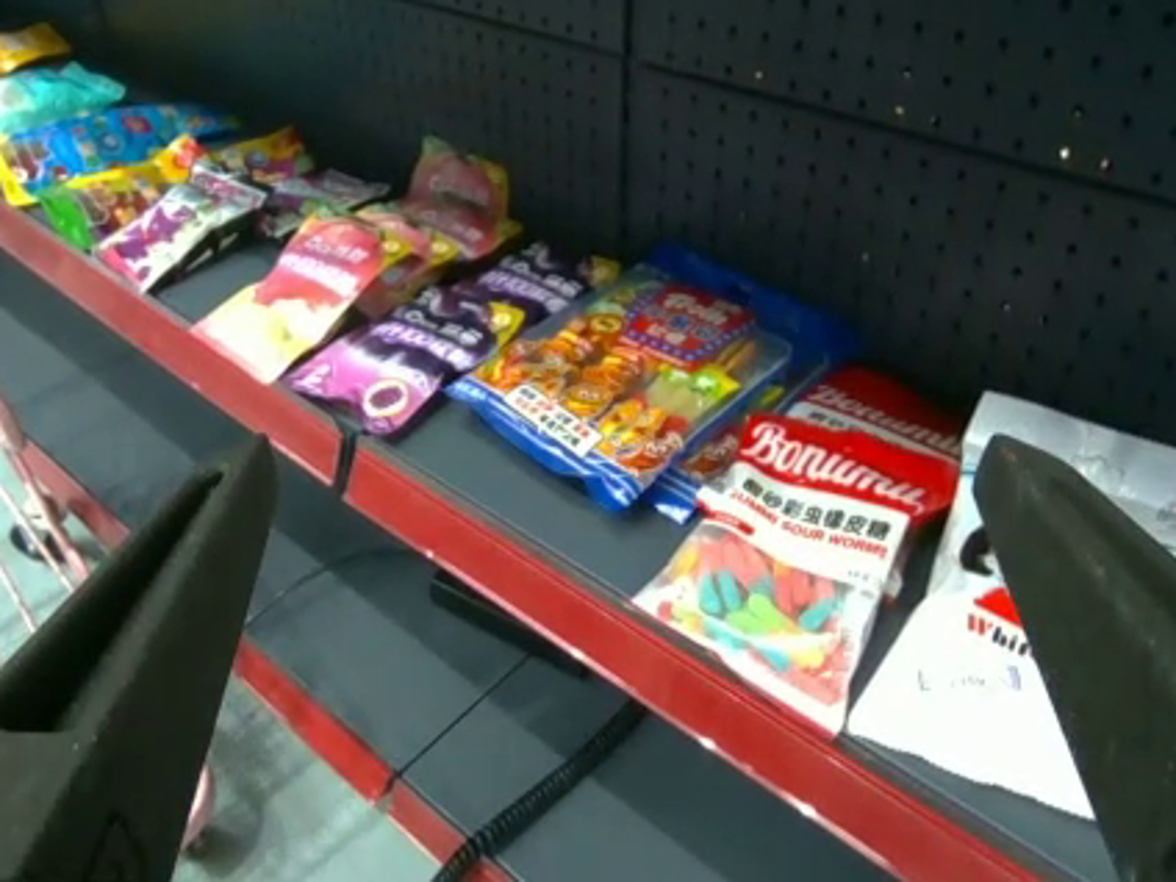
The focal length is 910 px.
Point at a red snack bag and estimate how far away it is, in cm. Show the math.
Position in the image: (772, 578)
Edges: (714, 486), (880, 591)
Span in the image = √((880 - 714)² + (591 - 486)²) = 196 px
True span ≈ 10.5 cm
Distance = focal length · true span / span in the image = 910 · 10.5 / 196 = 48.8 cm
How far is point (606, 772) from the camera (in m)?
0.84
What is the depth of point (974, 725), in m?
0.43
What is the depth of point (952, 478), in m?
0.51
